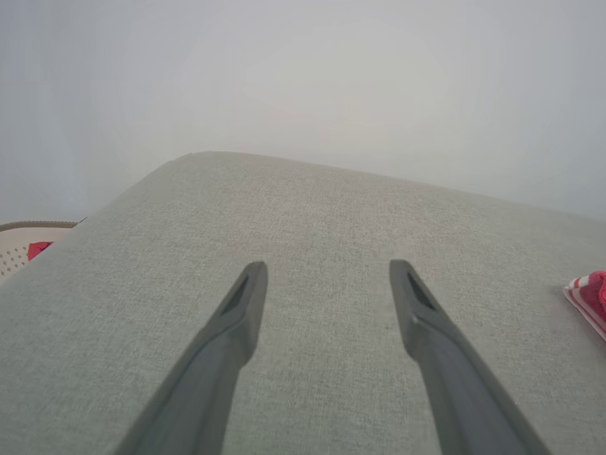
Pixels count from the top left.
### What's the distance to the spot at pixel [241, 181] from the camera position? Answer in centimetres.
39.6 cm.

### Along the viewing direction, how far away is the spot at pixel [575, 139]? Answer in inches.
22.1 in.

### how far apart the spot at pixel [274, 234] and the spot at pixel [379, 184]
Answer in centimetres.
16.0 cm.

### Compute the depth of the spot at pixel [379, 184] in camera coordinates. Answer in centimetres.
38.6 cm.

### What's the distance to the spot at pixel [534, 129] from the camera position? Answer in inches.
22.1 in.

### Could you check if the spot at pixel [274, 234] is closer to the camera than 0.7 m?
Yes.

